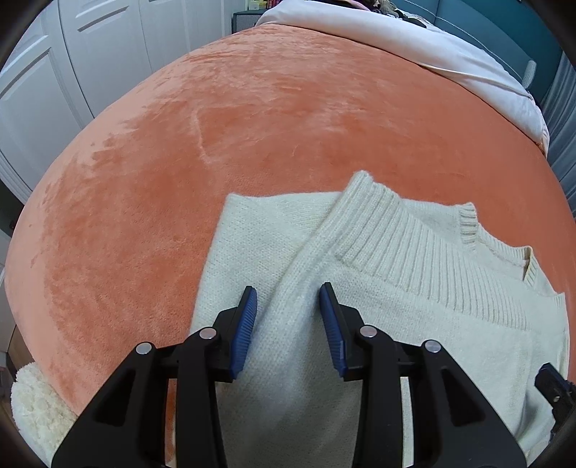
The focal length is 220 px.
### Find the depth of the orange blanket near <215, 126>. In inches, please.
8.1 in

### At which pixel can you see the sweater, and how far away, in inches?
<396, 324>, 4.6 in

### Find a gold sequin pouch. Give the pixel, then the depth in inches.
No gold sequin pouch visible

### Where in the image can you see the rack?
Not in view

